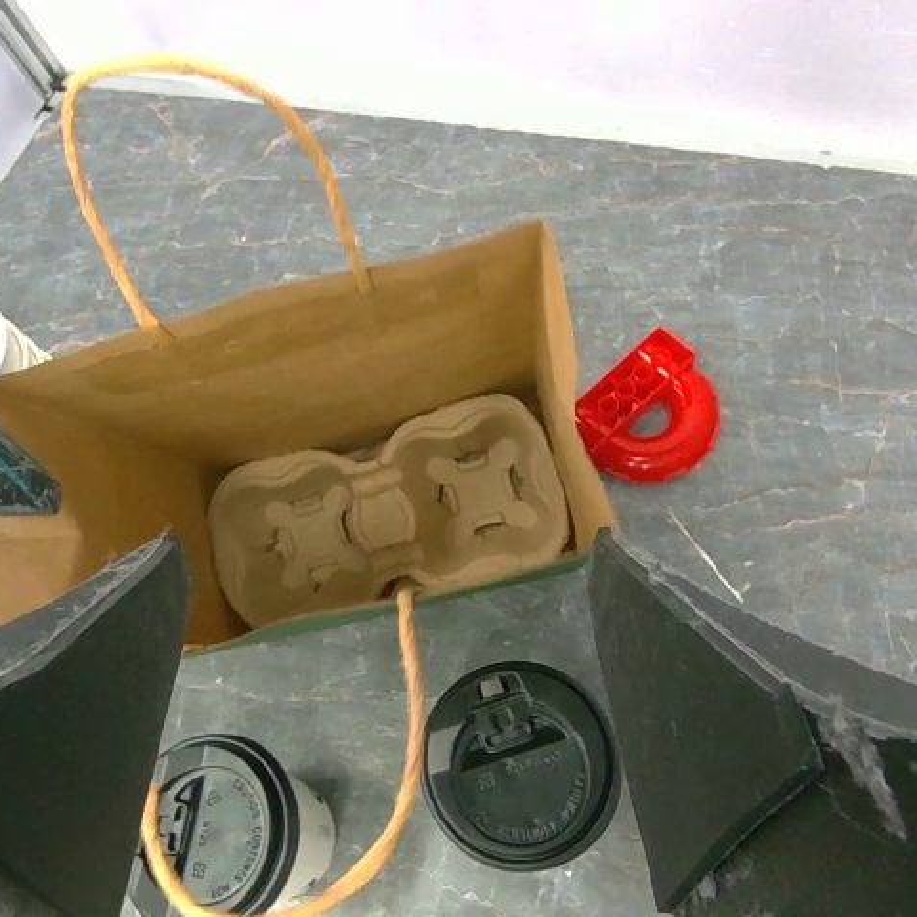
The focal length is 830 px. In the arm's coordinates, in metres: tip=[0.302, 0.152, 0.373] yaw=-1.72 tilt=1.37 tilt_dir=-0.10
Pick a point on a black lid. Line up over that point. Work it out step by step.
Black lid: at (520, 744)
Going straight down, the gripper lands at: (532, 751)
Offset right in the image ≈ -0.006 m
Offset up in the image ≈ 0.003 m
Image right, in the arm's axes = (cos(yaw), sin(yaw)) = (cos(-1.72), sin(-1.72)) = (-0.149, -0.989)
Image up, in the arm's axes = (-sin(yaw), cos(yaw)) = (0.989, -0.149)
Move = offset right × image right + offset up × image up = -0.006 × (-0.149, -0.989) + 0.003 × (0.989, -0.149) = (0.004, 0.005) m
Goal = tip + move = (0.302, 0.152) + (0.004, 0.005) = (0.306, 0.157) m
Distance to move = √(0.004² + 0.005²) = 0.006 m
Lined up already (within 0.02 m)? 0.006 < 0.02, so yes
